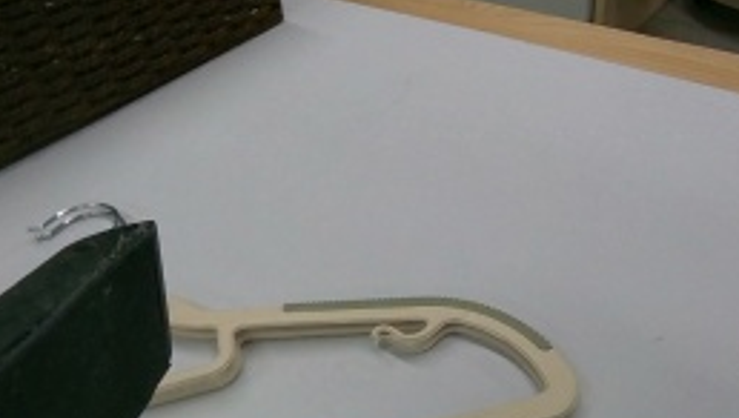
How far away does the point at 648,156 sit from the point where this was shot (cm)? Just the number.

35.7

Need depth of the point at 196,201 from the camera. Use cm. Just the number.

37.9

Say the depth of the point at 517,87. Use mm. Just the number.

433

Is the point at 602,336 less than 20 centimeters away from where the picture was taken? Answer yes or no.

no

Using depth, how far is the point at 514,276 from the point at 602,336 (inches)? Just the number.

2.0

